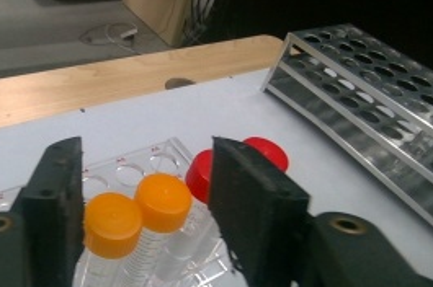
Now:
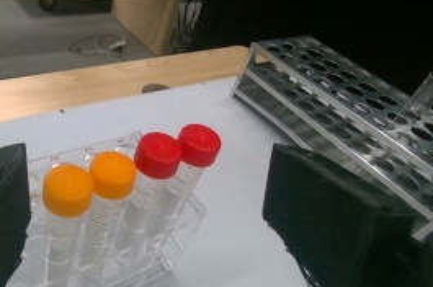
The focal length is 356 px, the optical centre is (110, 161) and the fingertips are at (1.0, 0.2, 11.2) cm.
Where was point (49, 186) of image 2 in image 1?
[92, 222]
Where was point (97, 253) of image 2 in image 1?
[137, 285]
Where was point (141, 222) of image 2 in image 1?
[186, 249]
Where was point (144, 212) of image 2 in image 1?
[190, 239]
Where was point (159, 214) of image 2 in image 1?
[205, 237]
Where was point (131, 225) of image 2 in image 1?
[175, 252]
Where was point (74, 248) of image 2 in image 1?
[112, 284]
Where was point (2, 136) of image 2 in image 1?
[19, 139]
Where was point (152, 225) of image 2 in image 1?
[197, 250]
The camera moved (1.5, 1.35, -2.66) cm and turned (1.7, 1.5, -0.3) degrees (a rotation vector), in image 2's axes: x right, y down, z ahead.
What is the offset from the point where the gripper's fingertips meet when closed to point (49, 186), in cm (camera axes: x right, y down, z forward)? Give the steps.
Same point in image 1: (92, 222)
Lens distortion: small
Corrected for the turn = (92, 222) rotated by (-1.7, -1.5, 0.3) degrees = (82, 233)
Shift in y = 233 − 186 = 47 px
Pixels from centre = 233 − 161 = 72 px
Depth = (focal length × move down − pixels from centre × move ahead) ÷ shift = (356 × 1.35 − 72 × (-2.66)) ÷ 47 = (480.6 − (-191.52)) ÷ 47 = 672.12 ÷ 47 = 14.3 cm
Right of the camera = (x − centre x) × depth ÷ focal length = (49 − 110) × 14.3 ÷ 356 = -2.5 cm
Down from the camera = (y − centre y) × depth ÷ focal length = (186 − 161) × 14.3 ÷ 356 = 1.0 cm
Offset = (right, down, depth) − fingertips = (-2.5, 1.0, 14.3) − (1.0, 0.2, 11.2) = (-3.5, 0.8, 3.1) cm
If I closed now, would that point be between the fingertips? no
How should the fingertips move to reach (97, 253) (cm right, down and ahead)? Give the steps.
Same point in image 1: (137, 285)
Lens distortion: small
Corrected for the turn = (137, 285) rotated by (-1.7, -1.5, 0.3) degrees = (127, 297)
Shift in y = 297 − 253 = 44 px
Pixels from centre = 297 − 161 = 136 px
Depth = (focal length × move down − pixels from centre × move ahead) ÷ shift = (356 × 1.35 − 136 × (-2.66)) ÷ 44 = (480.6 − (-361.76)) ÷ 44 = 842.36 ÷ 44 = 19.1 cm
Right of the camera = (x − centre x) × depth ÷ focal length = (97 − 110) × 19.1 ÷ 356 = -0.7 cm
Down from the camera = (y − centre y) × depth ÷ focal length = (253 − 161) × 19.1 ÷ 356 = 4.9 cm
Offset = (right, down, depth) − fingertips = (-0.7, 4.9, 19.1) − (1.0, 0.2, 11.2) = (-1.7, 4.7, 7.9) cm
If I closed now, would that point be between the fingertips? no
